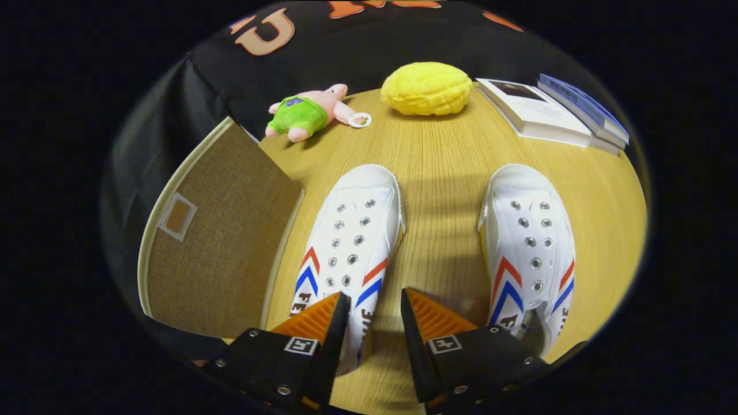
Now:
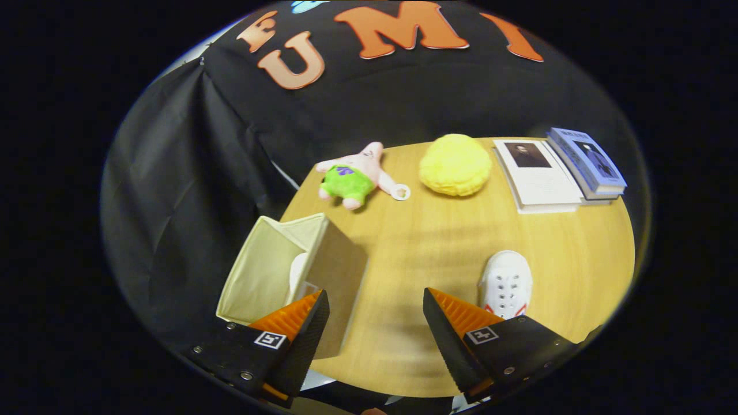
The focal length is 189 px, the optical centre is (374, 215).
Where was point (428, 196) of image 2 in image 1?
[395, 121]
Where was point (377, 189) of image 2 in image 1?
[333, 121]
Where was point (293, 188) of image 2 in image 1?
hidden
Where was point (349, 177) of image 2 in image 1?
[297, 106]
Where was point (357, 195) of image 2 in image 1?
[305, 123]
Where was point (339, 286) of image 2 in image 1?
[234, 231]
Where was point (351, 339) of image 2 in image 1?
hidden
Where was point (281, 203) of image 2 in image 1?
hidden
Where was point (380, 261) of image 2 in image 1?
[315, 204]
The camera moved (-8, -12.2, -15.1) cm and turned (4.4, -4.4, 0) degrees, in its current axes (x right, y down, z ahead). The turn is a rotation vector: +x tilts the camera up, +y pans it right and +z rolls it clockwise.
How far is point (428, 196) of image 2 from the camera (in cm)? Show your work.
In image 1: (395, 121)
Lens distortion: too large to triangulate
Estimated depth ≈ 48.8 cm
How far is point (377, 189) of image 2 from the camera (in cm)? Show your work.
In image 1: (333, 121)
Lens distortion: too large to triangulate
Estimated depth ≈ 58.7 cm
